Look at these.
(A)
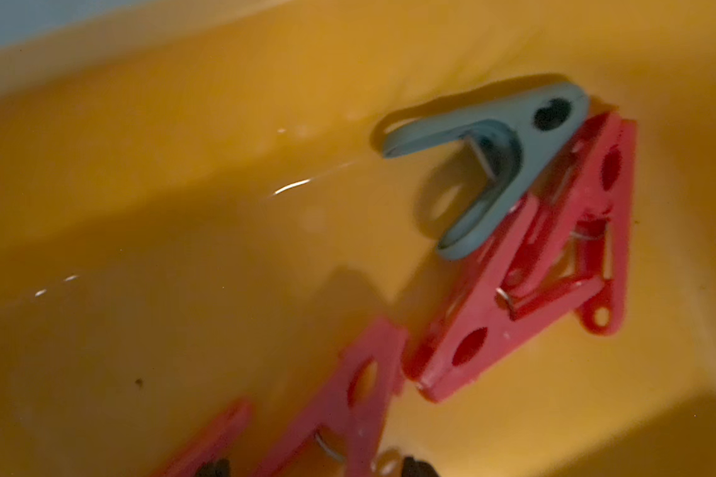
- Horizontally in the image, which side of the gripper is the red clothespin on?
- Right
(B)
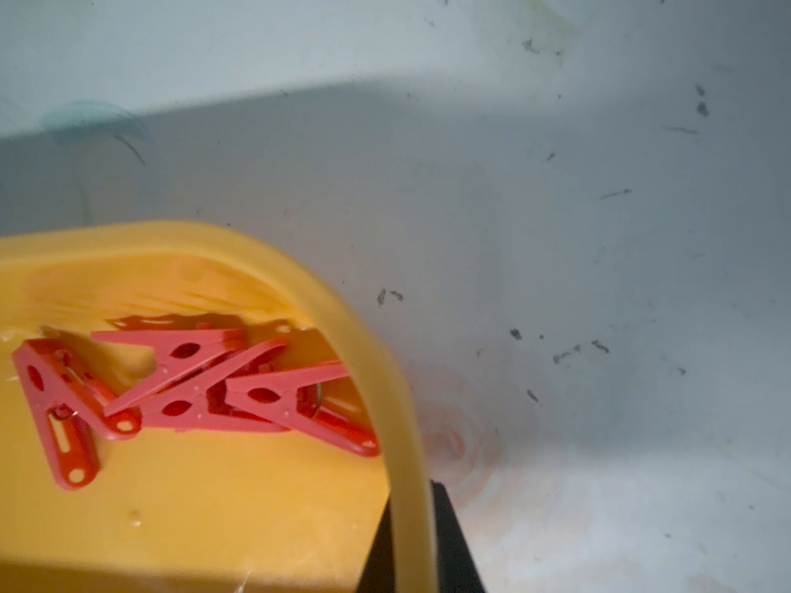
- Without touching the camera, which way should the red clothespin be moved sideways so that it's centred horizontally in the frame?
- Right
